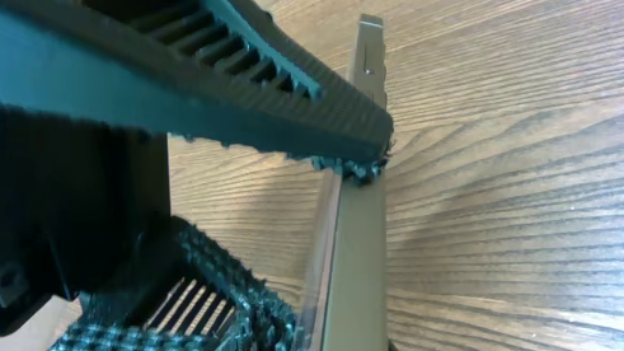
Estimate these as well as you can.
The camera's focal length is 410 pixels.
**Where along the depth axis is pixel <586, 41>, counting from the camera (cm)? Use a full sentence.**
In camera coordinates, pixel <586, 41> has a depth of 25.9 centimetres.

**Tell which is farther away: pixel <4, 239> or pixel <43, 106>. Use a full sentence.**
Of the two, pixel <4, 239> and pixel <43, 106>, the farther is pixel <4, 239>.

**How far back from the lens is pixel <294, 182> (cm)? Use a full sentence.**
From the viewpoint of this photo, pixel <294, 182> is 39.2 centimetres away.

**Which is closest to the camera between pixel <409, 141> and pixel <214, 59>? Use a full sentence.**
From the camera's viewpoint, the closer of pixel <409, 141> and pixel <214, 59> is pixel <214, 59>.

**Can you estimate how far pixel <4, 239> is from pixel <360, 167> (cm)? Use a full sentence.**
The Euclidean distance from pixel <360, 167> to pixel <4, 239> measures 8.6 centimetres.

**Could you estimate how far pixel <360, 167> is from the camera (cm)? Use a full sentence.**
In camera coordinates, pixel <360, 167> has a depth of 7.5 centimetres.

